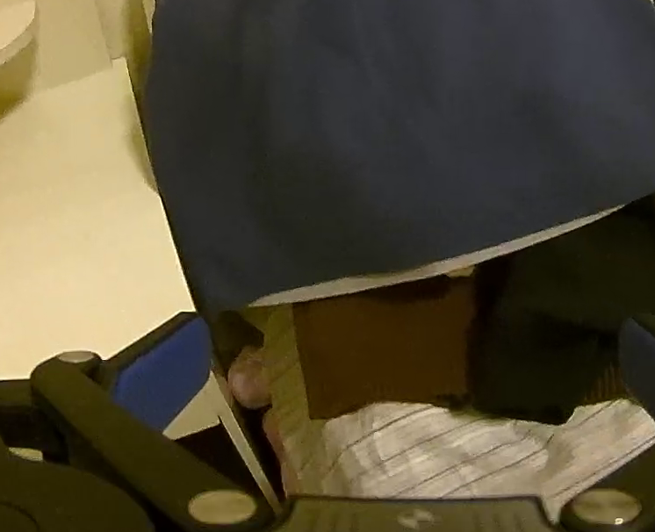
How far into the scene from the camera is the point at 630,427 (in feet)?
1.34

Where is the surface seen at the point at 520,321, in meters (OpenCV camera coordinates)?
(0.131, 0.040, 0.433)

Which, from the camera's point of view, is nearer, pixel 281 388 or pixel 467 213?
pixel 467 213

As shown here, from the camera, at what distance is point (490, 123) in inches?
17.30

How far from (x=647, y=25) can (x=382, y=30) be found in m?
0.22

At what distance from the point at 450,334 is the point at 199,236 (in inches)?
8.21

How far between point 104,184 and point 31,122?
0.14 metres

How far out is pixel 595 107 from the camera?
42.5 cm

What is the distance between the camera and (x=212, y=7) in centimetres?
45.6

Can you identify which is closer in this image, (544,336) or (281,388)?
(544,336)

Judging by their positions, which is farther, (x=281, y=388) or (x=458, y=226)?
(x=281, y=388)

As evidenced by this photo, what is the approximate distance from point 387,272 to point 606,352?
16.6cm

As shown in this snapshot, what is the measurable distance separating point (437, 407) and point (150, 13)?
1.361 ft

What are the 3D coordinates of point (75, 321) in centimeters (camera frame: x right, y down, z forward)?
(-18.0, 4.4, 44.1)

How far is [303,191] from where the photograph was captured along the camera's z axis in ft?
1.55

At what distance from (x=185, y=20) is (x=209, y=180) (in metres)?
0.12

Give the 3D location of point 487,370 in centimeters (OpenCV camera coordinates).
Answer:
(11.0, 7.5, 44.2)

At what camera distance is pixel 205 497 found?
0.07m

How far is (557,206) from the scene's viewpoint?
16.80 inches

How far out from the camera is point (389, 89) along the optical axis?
450 millimetres

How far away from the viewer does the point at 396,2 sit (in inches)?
17.85
